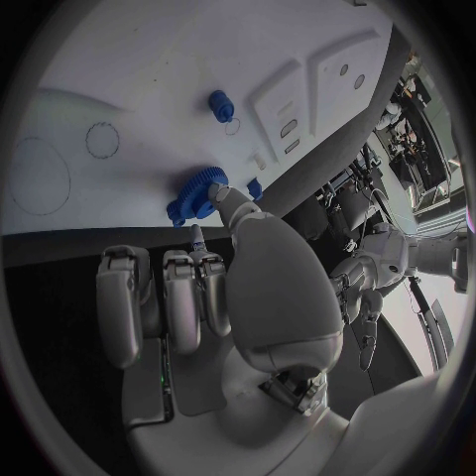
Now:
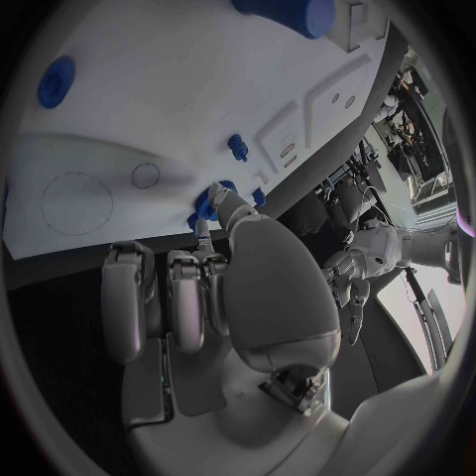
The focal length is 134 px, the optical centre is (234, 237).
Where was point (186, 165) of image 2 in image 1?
[153, 128]
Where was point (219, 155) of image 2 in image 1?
[198, 118]
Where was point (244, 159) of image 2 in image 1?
[229, 119]
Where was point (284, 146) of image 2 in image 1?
[284, 120]
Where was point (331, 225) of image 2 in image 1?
[332, 232]
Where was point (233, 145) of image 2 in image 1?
[214, 101]
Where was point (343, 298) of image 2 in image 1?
[352, 313]
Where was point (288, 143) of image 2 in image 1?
[289, 117]
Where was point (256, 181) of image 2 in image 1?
[251, 168]
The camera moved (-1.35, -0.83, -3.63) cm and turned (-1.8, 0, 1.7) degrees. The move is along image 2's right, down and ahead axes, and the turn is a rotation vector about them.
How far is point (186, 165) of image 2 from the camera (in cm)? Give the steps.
Match in image 1: (153, 128)
Lens distortion: too large to triangulate
Depth ≈ 9.9 cm
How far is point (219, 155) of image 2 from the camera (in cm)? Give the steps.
Match in image 1: (198, 118)
Lens distortion: too large to triangulate
Depth ≈ 11.2 cm
